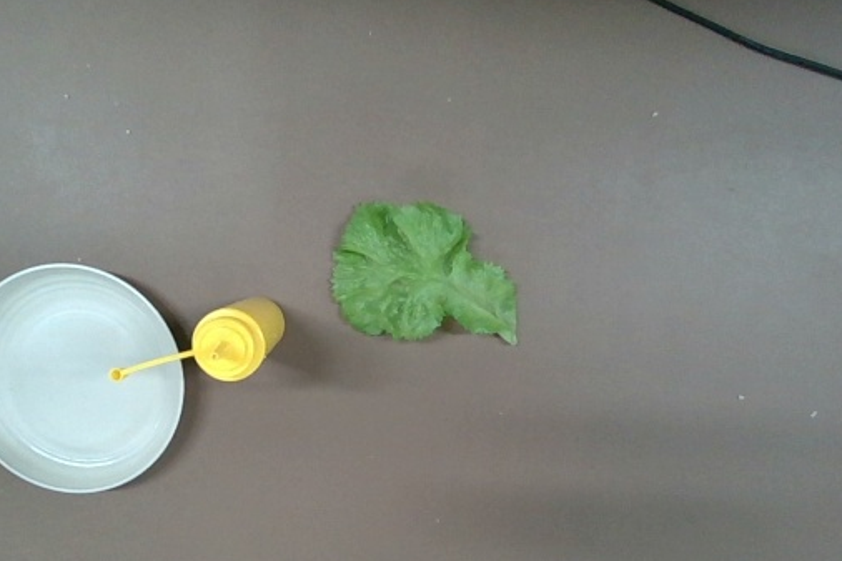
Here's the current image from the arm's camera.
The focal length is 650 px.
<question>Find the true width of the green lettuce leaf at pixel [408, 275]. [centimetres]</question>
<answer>14.4 cm</answer>
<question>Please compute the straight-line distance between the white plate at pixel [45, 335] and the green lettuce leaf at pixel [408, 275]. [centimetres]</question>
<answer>31.6 cm</answer>
